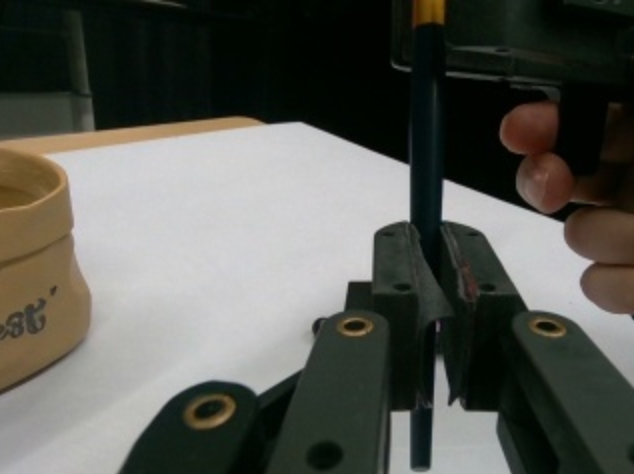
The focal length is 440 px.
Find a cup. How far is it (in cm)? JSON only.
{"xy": [7, 263], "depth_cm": 15.0}
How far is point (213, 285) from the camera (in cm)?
25.5
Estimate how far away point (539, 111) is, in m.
0.154
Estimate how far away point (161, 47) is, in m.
1.944
